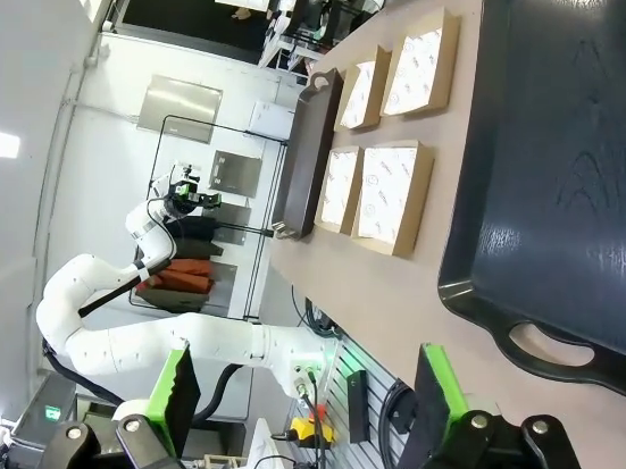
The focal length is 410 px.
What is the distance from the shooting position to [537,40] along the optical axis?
333 mm

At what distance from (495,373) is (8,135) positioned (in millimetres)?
3166

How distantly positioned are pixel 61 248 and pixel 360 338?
158.82 inches

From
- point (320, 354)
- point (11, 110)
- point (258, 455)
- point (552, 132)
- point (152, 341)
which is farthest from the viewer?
point (11, 110)

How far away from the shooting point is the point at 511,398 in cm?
30.7

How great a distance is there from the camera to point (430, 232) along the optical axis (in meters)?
0.47

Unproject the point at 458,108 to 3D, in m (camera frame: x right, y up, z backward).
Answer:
(0.175, 0.151, -0.458)

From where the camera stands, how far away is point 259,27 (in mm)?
4084

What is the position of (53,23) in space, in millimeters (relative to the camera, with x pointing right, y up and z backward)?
(-2001, 1668, -2454)

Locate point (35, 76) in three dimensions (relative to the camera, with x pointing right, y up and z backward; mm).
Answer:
(-2109, 1227, -2480)

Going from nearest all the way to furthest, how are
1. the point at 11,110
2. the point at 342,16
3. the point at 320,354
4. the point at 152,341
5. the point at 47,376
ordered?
the point at 152,341
the point at 320,354
the point at 11,110
the point at 342,16
the point at 47,376

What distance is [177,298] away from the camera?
13.059 feet

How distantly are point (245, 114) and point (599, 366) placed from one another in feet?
13.99

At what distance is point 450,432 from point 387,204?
45.7 centimetres

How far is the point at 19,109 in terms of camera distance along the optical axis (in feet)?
7.79

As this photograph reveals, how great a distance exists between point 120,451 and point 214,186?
13.816ft

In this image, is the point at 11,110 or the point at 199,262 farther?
the point at 199,262

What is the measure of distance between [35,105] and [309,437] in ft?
10.44

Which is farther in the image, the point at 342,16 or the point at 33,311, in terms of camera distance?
the point at 33,311

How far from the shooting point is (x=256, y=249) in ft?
14.23

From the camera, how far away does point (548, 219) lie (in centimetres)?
30.5

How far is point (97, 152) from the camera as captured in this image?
12.116 ft

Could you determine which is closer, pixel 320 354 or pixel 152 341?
pixel 152 341
